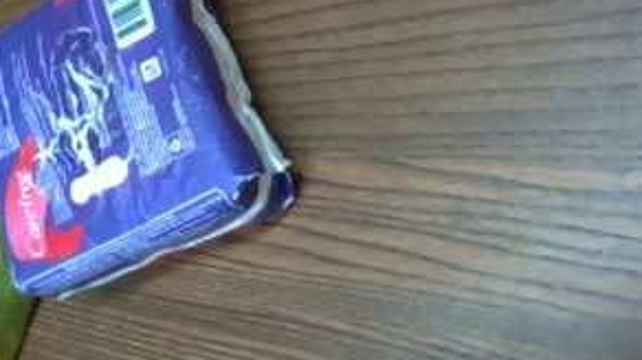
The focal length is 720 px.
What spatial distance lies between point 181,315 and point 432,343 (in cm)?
12.0

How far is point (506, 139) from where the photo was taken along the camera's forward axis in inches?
11.19

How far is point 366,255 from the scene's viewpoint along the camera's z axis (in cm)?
30.0

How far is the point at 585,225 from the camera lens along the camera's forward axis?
269mm

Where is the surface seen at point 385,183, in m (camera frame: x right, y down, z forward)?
(0.026, 0.002, 0.301)

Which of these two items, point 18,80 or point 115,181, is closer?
point 115,181

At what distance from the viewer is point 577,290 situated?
0.267 metres

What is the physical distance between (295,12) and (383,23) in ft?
0.140

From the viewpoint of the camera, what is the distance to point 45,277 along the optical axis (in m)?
0.297

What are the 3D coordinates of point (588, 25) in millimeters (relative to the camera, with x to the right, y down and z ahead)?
(98, -57, 279)

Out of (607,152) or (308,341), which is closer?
(607,152)

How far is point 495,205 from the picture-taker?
28.3 centimetres

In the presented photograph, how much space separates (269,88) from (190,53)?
0.174ft

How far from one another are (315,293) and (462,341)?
6.5cm

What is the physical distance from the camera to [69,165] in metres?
0.295

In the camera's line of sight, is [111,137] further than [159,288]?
No

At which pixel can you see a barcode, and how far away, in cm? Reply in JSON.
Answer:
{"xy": [133, 9], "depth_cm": 29.3}

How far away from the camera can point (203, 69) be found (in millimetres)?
286
